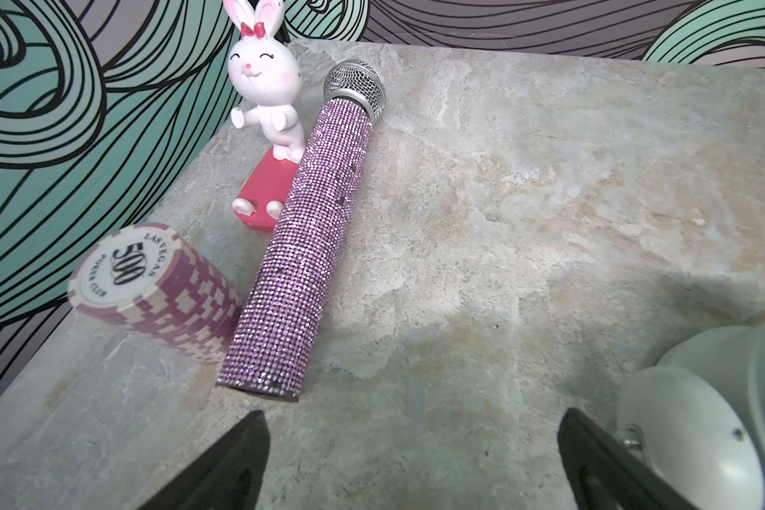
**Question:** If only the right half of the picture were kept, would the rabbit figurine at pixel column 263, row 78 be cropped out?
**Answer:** yes

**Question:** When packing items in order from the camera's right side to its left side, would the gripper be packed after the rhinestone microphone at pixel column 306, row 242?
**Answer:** no

